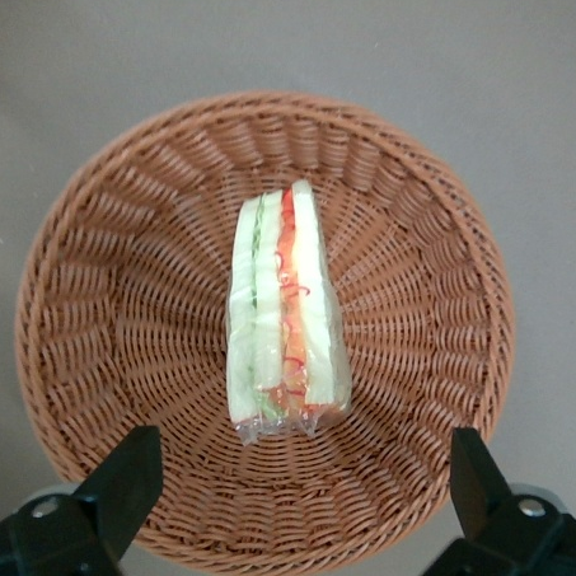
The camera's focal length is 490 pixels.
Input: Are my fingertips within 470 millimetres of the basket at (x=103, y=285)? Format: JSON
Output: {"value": true}
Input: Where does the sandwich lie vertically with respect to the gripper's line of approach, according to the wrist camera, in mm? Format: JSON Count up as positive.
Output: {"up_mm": 23}
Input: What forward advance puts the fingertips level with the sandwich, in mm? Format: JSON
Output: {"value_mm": 83}
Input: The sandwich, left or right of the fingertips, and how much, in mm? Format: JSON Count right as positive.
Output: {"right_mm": -19}
